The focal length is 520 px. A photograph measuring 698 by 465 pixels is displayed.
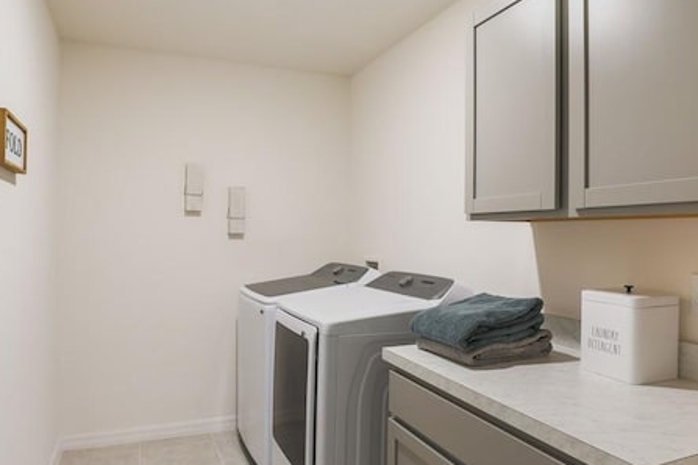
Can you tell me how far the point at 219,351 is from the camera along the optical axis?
3.26 meters

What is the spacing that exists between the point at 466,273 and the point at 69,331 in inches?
87.9

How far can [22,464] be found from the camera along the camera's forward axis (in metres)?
1.94

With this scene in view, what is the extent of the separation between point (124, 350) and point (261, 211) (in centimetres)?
119

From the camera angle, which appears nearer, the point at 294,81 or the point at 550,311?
the point at 550,311

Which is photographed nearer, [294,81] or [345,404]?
[345,404]

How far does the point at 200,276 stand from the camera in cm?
322

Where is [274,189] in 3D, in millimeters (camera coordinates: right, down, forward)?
(-496, -280, 3416)

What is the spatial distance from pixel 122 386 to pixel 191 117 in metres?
1.67

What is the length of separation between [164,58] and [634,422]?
3.02 meters

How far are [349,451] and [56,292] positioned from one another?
1.93m

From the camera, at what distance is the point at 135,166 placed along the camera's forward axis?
10.1ft

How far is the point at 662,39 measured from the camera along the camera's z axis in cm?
121

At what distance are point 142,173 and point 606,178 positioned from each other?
8.42ft

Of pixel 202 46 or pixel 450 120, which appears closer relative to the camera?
pixel 450 120

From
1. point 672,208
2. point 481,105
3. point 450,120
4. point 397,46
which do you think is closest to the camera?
point 672,208

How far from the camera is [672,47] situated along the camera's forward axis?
47.0 inches

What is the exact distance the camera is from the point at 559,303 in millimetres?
1935

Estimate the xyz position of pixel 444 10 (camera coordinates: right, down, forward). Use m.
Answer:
(0.46, -1.08, 2.58)

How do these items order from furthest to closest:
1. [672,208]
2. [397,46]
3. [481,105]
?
[397,46] > [481,105] > [672,208]

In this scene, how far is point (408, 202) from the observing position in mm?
2876

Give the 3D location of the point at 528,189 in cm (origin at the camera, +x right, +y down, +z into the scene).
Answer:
(53, -13, 158)

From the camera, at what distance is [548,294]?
198 centimetres
